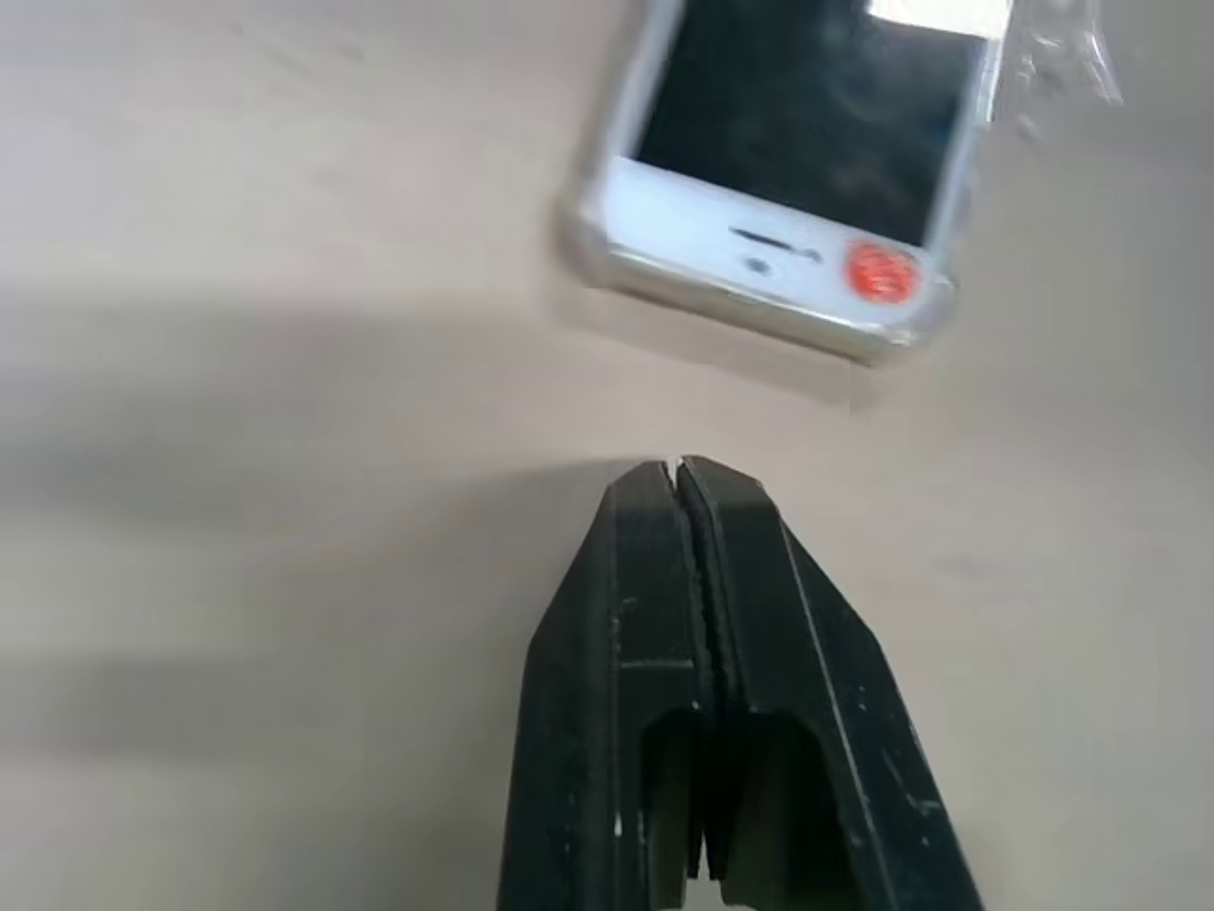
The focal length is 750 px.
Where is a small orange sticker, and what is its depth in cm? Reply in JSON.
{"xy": [882, 274], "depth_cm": 11.4}
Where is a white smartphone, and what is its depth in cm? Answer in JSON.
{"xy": [772, 188], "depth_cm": 11.7}
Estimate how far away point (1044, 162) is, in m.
0.12
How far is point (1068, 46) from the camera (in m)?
0.13
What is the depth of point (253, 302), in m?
0.11
